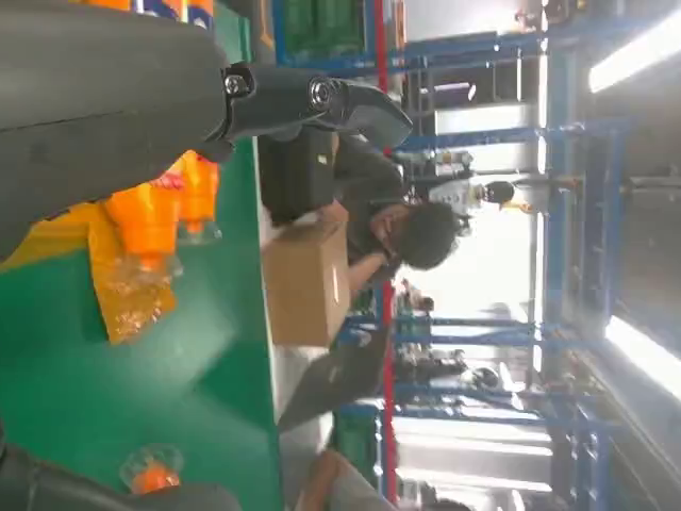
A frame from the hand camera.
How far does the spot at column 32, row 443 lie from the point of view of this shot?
The depth is 13.3 in.
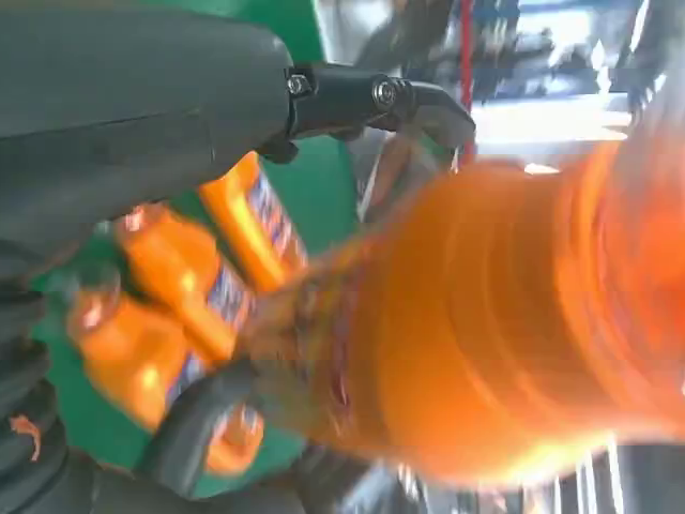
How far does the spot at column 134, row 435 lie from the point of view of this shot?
The depth is 16.5 in.
